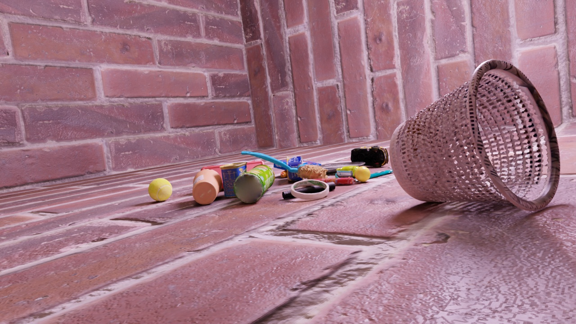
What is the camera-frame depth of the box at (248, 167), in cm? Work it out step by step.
Edges: (200, 170), (264, 162)
True size across the view ≈ 19.7 cm
Apparent size = √((264 − 200)² + (170 − 162)²) = 64 px
Focal length ≈ 410 px
Depth = focal length × true size ÷ apparent size = 410 × 19.7 ÷ 64 = 126.2 cm
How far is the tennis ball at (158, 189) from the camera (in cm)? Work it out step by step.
Edges: (148, 189), (172, 189)
True size across the view ≈ 6.8 cm
Apparent size = 172 − 148 = 24 px
Depth = focal length × true size ÷ apparent size = 410 × 6.8 ÷ 24 = 116.2 cm
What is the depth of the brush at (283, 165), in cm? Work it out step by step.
Edges: (241, 154), (326, 171)
True size across the view ≈ 24.2 cm
Apparent size = √((326 − 241)² + (171 − 154)²) = 87 px
Depth = focal length × true size ÷ apparent size = 410 × 24.2 ÷ 87 = 114.0 cm
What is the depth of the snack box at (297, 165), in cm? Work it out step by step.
Edges: (274, 167), (316, 162)
True size across the view ≈ 14.8 cm
Apparent size = √((316 − 274)² + (167 − 162)²) = 42 px
Depth = focal length × true size ÷ apparent size = 410 × 14.8 ÷ 42 = 144.5 cm
